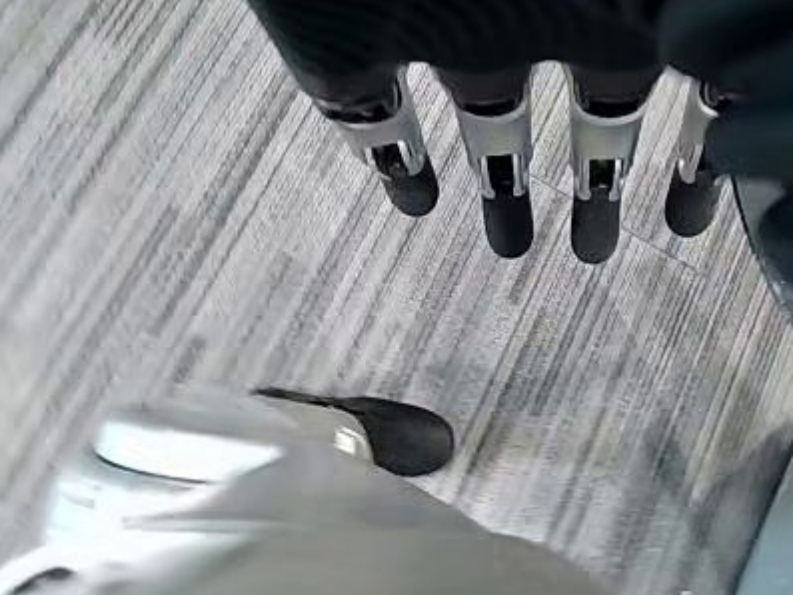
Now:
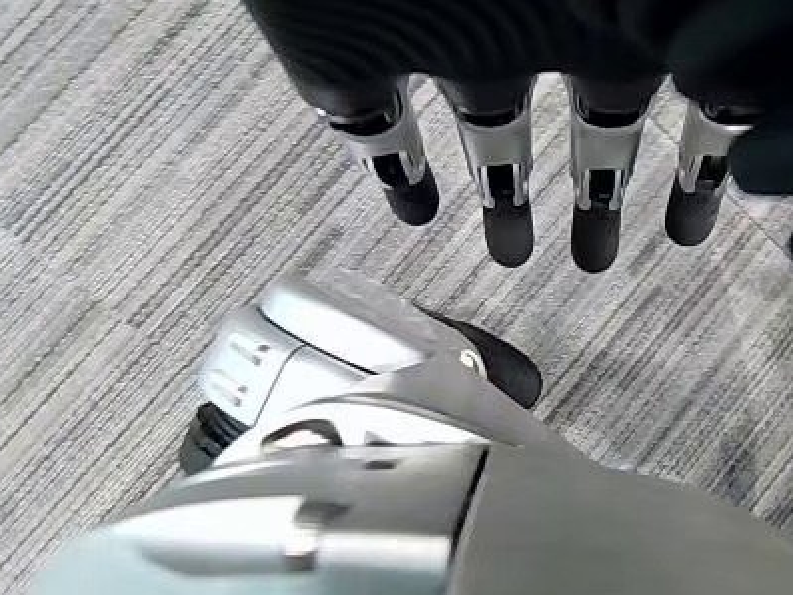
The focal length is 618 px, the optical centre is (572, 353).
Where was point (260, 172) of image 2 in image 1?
[100, 302]
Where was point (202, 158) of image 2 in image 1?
[32, 304]
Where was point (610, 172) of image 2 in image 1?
on the gripper
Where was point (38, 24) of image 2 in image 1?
out of view
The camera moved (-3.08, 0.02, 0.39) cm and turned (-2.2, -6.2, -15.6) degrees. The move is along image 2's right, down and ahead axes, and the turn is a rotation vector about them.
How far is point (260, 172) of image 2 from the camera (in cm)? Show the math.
Match in image 1: (100, 302)
Lens distortion: small
Without the rotation = (100, 302) rotated by (2.2, 6.2, 15.6) degrees = (226, 174)
Disparity in x = 226 - 260 = -34 px
Pixels from centre = 226 - 572 = -346 px
Depth = (focal length * move right - pixels from centre * move ahead) / disparity = (618 * (-3.08) - (-346) * 0.39) / (-34) = (-1903.44 - (-134.94)) / (-34) = -1768.5 / (-34) = 52.0 cm
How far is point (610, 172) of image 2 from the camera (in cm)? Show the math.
Match in image 1: it moves with the camera, so can't triangulate
Estimated depth ≈ 16.6 cm
